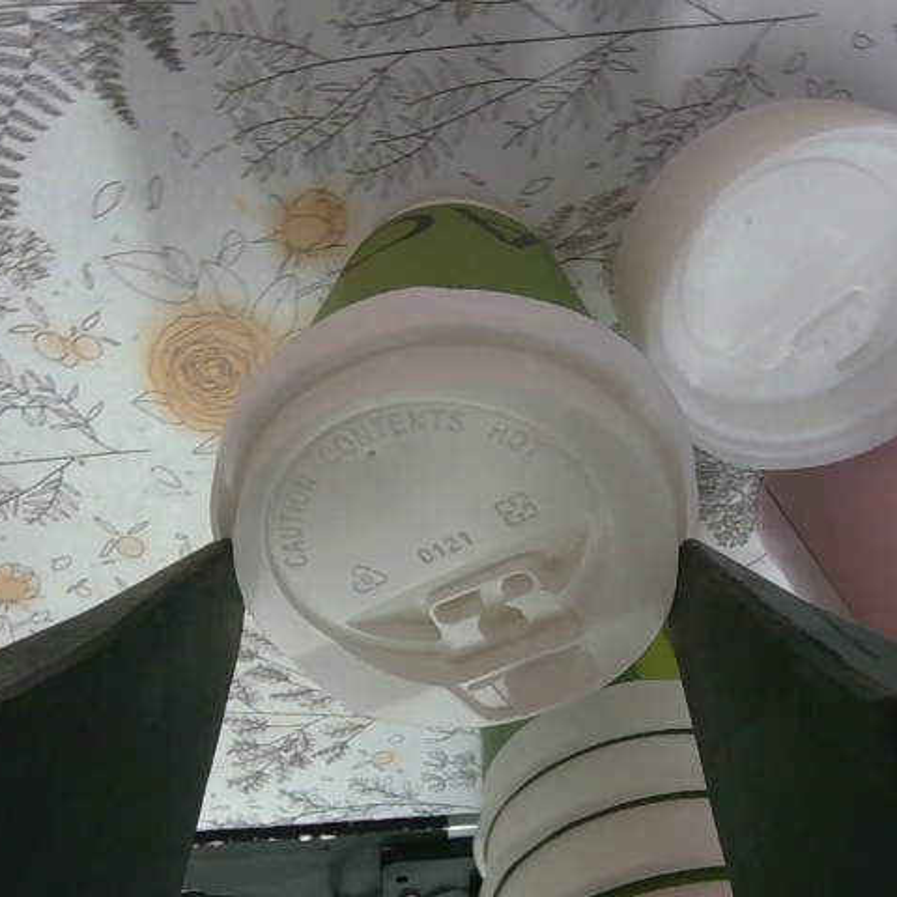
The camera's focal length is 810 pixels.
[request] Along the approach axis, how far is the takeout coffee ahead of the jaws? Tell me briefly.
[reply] 52 millimetres more.
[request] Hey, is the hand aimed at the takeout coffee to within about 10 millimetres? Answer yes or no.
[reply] No
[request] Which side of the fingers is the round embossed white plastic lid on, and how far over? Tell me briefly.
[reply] Probably 8 millimetres to the left.
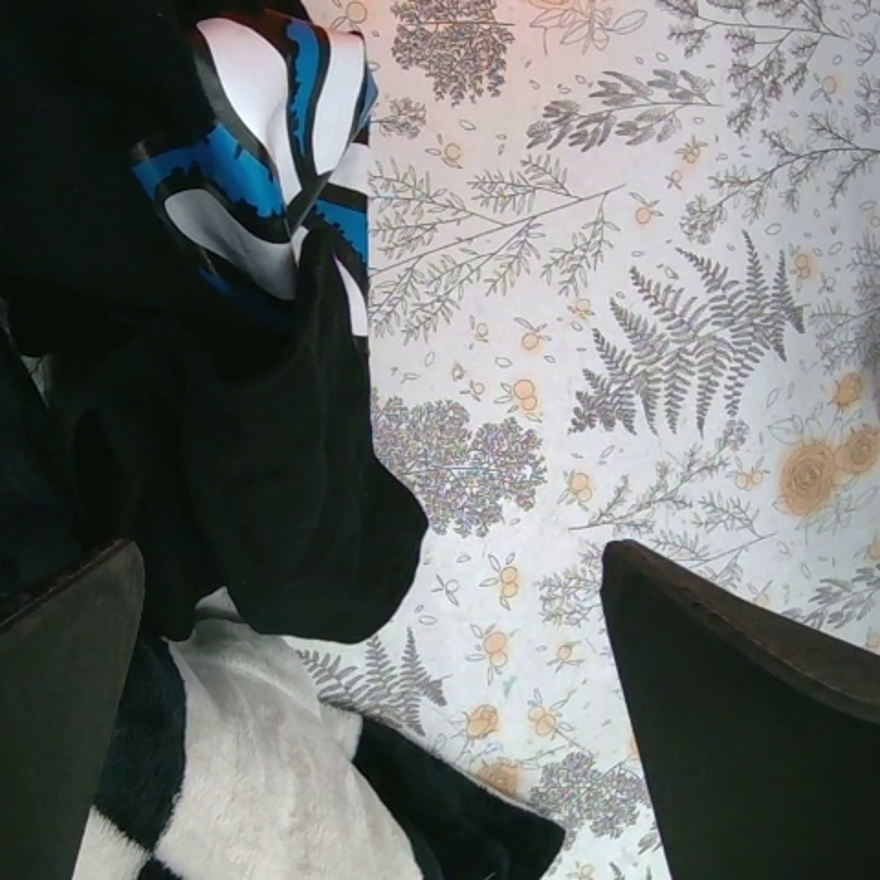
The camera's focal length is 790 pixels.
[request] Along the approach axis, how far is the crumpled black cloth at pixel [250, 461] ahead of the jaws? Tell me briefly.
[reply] 73 millimetres more.
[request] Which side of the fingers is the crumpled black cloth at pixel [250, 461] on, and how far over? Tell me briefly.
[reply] Probably 40 millimetres to the left.
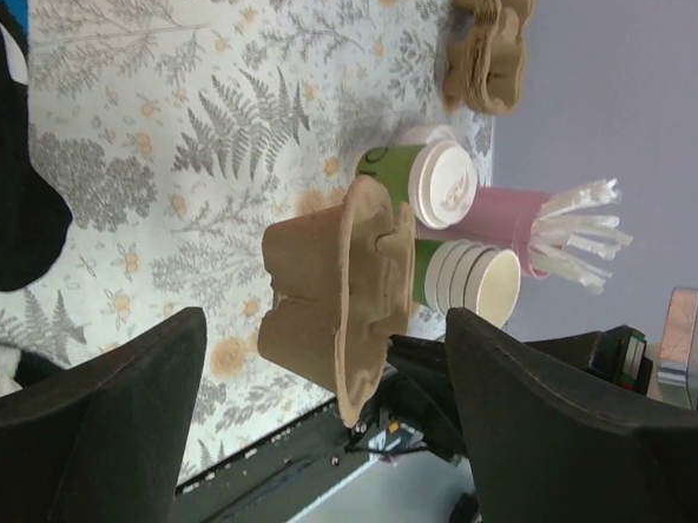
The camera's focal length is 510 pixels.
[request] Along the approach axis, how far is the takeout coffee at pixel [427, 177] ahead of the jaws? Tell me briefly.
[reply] 280 millimetres more.
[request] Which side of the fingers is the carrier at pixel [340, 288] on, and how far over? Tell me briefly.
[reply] Probably 4 millimetres to the right.
